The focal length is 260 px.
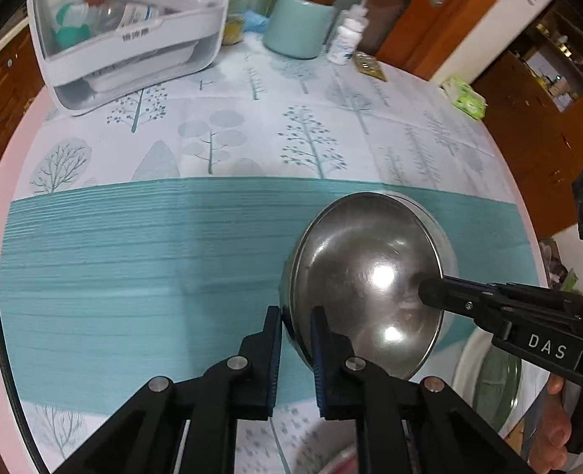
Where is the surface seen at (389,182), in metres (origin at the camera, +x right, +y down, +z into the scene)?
(0.133, -0.076, 0.326)

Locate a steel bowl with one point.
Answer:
[361,276]

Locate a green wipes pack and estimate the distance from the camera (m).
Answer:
[467,101], 0.532 m

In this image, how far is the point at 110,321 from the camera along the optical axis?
0.571ft

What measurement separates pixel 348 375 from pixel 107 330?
0.21 meters

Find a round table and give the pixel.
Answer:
(8, 168)

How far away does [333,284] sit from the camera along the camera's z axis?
0.477ft

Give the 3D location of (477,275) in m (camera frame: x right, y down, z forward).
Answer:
(0.292, 0.057, 0.323)

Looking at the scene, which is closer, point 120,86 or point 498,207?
point 120,86

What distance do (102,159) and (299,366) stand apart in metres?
0.30

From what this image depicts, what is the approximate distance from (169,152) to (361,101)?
1.051 feet

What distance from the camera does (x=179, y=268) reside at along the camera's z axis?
0.693 ft

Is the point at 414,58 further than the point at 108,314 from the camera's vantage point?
Yes

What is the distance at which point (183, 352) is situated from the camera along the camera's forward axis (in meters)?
0.19

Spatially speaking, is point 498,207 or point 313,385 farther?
point 498,207

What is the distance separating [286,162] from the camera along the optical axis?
286 mm

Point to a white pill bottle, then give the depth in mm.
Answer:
(347, 38), 364 mm

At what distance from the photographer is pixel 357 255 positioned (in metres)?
0.15

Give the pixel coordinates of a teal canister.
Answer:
(301, 24)

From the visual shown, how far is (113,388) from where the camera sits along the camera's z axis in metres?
0.15

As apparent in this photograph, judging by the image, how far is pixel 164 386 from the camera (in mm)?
62
